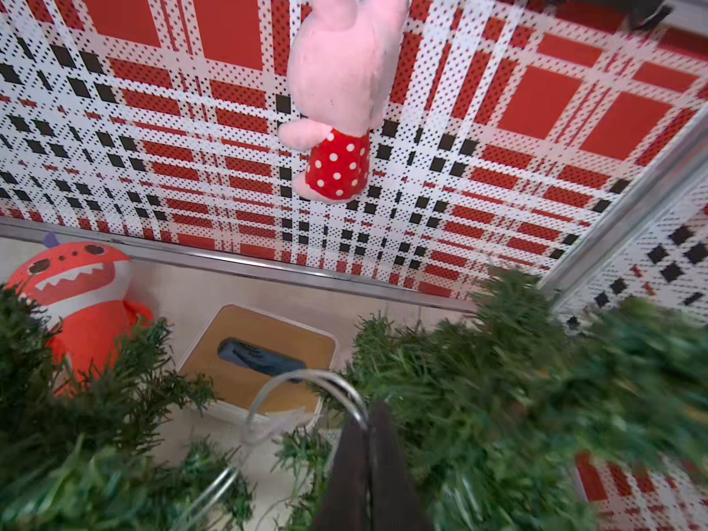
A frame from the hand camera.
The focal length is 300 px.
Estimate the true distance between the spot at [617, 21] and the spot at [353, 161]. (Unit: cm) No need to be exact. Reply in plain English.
Measured point to point, the spot at [617, 21] and the spot at [353, 161] are 29cm apart.
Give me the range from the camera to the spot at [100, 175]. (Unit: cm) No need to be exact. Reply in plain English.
The spot at [100, 175] is at a depth of 49cm.
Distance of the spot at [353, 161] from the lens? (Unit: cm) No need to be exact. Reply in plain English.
The estimated depth of the spot at [353, 161] from the camera is 32cm.
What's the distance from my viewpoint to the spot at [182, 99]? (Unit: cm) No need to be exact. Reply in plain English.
In camera coordinates, the spot at [182, 99] has a depth of 39cm.
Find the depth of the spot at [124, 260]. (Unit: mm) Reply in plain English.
The spot at [124, 260] is at a depth of 442mm.
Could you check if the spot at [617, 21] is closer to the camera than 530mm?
Yes
